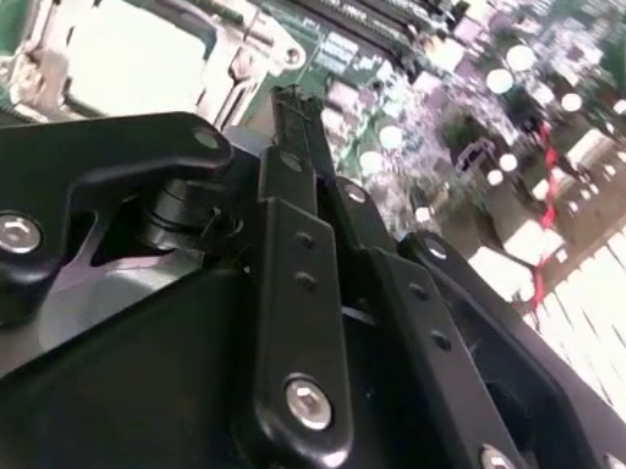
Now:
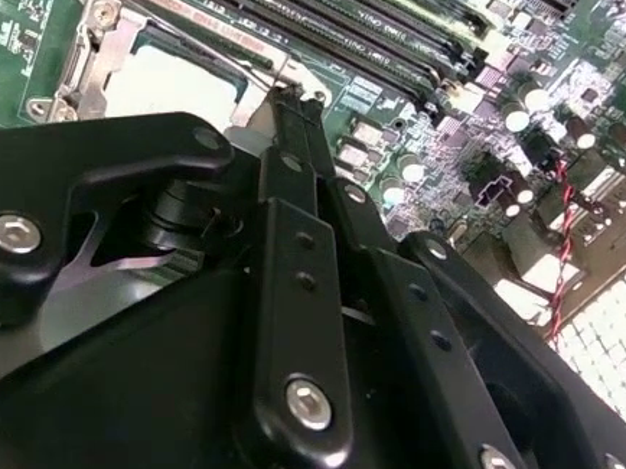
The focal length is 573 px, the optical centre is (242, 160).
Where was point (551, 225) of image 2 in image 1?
[535, 194]
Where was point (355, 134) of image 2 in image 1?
[330, 95]
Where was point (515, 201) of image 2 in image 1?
[497, 166]
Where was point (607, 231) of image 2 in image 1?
[594, 199]
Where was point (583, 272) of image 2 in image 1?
[568, 243]
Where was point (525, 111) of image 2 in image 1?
[508, 70]
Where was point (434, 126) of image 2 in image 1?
[412, 84]
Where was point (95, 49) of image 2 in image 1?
[57, 2]
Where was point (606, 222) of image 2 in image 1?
[592, 190]
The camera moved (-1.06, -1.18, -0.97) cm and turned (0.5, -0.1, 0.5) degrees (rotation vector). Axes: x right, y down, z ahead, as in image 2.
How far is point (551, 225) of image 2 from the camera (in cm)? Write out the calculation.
In image 1: (535, 194)
Lens distortion: small
Corrected for the turn = (535, 194) rotated by (-0.5, 0.1, -0.5) degrees = (537, 196)
Disparity in y = 196 - 225 = -29 px
Pixels from centre = 196 - 160 = 36 px
Depth = (focal length * move down - pixels from centre * move ahead) / disparity = (573 * (-1.18) - 36 * (-0.97)) / (-29) = (-676.14 - (-34.92)) / (-29) = -641.22 / (-29) = 22.1 cm
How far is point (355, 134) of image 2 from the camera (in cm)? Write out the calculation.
In image 1: (330, 95)
Lens distortion: small
Corrected for the turn = (330, 95) rotated by (-0.5, 0.1, -0.5) degrees = (330, 99)
Disparity in y = 99 - 134 = -35 px
Pixels from centre = 99 - 160 = -61 px
Depth = (focal length * move down - pixels from centre * move ahead) / disparity = (573 * (-1.18) - (-61) * (-0.97)) / (-35) = (-676.14 - 59.17) / (-35) = -735.31 / (-35) = 21.0 cm
